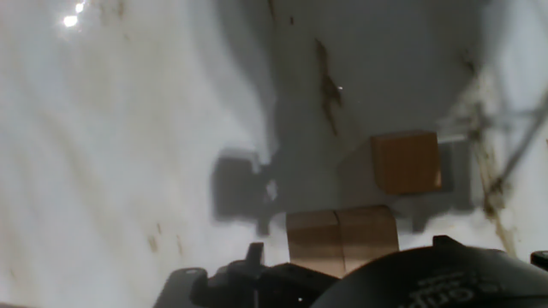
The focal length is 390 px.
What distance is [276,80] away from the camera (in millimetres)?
230

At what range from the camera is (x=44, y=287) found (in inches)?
9.88

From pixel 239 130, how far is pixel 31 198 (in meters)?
0.139

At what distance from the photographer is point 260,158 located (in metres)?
0.236

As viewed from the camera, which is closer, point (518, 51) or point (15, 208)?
point (518, 51)

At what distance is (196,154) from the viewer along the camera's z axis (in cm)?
23.7

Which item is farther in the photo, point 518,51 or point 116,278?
point 116,278

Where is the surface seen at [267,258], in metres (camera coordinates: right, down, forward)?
(-0.007, 0.065, 0.243)

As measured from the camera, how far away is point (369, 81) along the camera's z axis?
8.97 inches

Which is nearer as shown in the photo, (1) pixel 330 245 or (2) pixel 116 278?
(1) pixel 330 245

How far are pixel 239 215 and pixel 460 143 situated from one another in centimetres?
13.9

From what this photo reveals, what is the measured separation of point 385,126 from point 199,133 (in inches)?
4.42

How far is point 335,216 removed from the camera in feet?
0.730

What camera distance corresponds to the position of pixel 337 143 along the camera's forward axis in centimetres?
23.3

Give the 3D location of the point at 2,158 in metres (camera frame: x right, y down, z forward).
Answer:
(-0.173, 0.002, 0.242)

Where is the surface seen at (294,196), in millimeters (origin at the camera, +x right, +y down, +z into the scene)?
(10, 25, 237)

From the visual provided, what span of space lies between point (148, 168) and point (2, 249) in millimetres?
111

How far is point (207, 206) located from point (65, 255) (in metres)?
0.097

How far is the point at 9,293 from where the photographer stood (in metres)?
0.252

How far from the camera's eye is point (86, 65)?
233 mm

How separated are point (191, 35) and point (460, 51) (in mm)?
156
